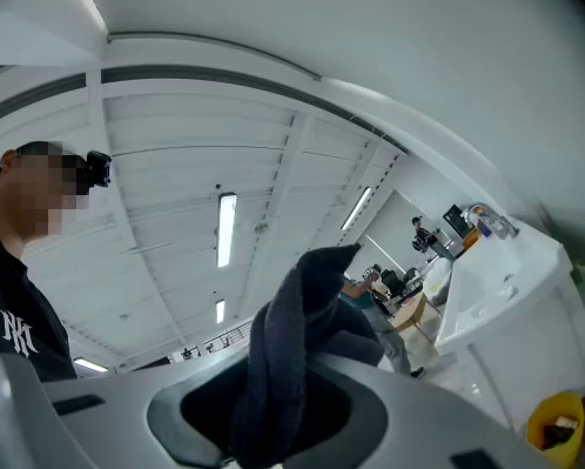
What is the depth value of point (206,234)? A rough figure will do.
8 feet.

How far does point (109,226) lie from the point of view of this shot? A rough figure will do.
4 feet.

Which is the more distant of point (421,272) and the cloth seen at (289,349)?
Point (421,272).

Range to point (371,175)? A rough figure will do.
15 feet.

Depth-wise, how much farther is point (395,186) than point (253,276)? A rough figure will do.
4 feet.

